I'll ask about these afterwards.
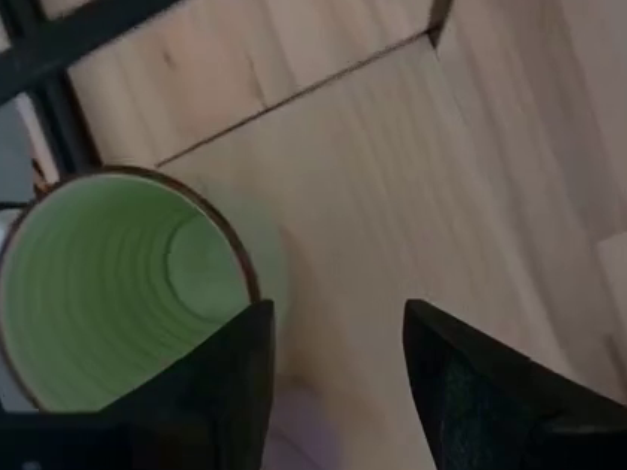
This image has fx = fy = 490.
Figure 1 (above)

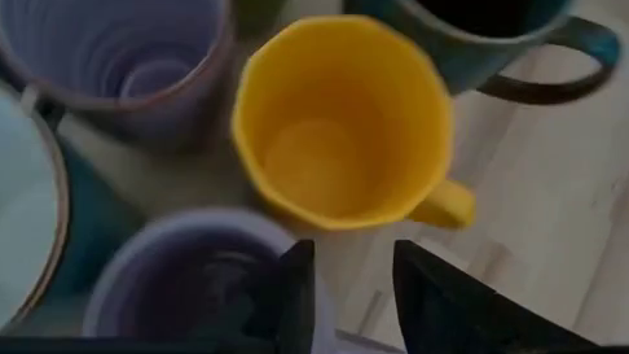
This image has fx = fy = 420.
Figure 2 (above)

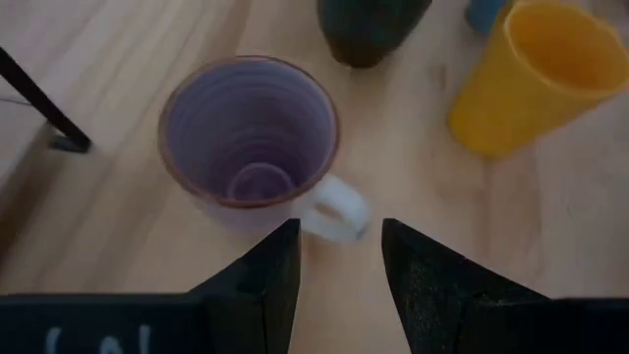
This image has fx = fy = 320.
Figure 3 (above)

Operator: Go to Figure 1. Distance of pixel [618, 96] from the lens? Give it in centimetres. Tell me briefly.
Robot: Depth: 25.4 centimeters.
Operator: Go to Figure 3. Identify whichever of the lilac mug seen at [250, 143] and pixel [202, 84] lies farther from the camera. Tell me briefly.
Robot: The more distant is the lilac mug seen at [250, 143].
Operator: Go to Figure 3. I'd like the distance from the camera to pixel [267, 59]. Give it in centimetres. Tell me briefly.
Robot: Around 16.6 centimeters.
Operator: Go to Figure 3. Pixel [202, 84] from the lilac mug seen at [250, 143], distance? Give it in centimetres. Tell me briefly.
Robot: roughly 6.6 centimeters
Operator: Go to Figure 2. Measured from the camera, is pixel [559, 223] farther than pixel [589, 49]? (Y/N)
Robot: Y.
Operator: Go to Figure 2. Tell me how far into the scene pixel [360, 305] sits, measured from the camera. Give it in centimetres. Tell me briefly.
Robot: Its depth is about 28.6 centimeters.
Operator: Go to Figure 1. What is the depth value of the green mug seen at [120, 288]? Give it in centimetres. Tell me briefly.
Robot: About 20.2 centimeters from the camera.
